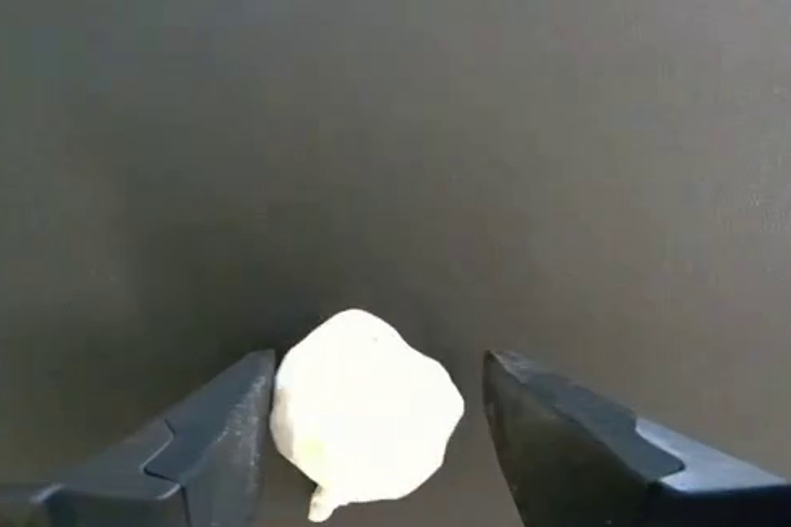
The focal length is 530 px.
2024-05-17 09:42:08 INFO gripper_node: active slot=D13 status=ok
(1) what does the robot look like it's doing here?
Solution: It looks like it's lining up to grasp the white object between its fingers, or has just let go of it.
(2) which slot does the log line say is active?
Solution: The active slot is D13.
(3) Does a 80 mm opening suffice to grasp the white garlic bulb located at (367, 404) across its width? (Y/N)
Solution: Y
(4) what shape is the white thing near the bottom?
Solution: Roundish and lumpy, with a small stub
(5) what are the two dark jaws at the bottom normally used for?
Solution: They're used to grip and hold objects.
